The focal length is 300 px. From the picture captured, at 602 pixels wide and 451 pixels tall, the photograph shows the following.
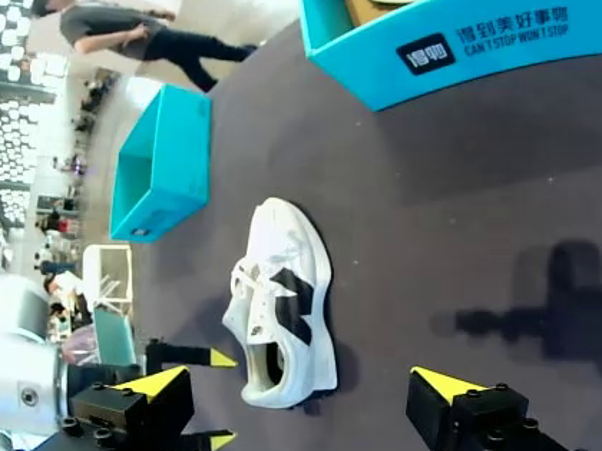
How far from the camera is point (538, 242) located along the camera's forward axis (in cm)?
23.6

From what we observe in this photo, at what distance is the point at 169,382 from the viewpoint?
0.292ft

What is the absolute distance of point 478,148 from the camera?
0.292 metres

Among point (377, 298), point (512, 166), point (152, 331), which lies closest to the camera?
point (512, 166)

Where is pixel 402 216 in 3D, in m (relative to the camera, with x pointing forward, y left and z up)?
(0.346, -0.120, 0.012)

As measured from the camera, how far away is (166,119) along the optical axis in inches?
23.82

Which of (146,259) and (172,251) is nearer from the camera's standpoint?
(172,251)

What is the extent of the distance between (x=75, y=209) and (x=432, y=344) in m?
8.682

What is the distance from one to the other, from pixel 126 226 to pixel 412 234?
0.681 meters

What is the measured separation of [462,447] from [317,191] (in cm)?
39.7

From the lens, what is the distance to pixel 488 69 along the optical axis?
0.899 ft

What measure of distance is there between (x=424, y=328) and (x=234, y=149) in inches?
19.31

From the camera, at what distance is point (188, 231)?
692 mm

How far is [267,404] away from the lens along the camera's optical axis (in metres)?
0.317

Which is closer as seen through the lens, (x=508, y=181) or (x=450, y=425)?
(x=450, y=425)

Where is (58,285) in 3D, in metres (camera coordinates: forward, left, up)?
(3.731, 4.033, -0.844)

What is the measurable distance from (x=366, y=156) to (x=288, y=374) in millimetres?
294

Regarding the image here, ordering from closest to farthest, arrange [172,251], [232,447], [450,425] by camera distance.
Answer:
[450,425] → [232,447] → [172,251]

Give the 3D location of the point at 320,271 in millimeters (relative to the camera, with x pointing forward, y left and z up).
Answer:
(393, -26, -60)

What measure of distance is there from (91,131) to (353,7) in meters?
8.089

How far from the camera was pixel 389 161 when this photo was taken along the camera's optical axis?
36.8 centimetres

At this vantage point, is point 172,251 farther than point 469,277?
Yes

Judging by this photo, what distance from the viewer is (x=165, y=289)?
751 millimetres
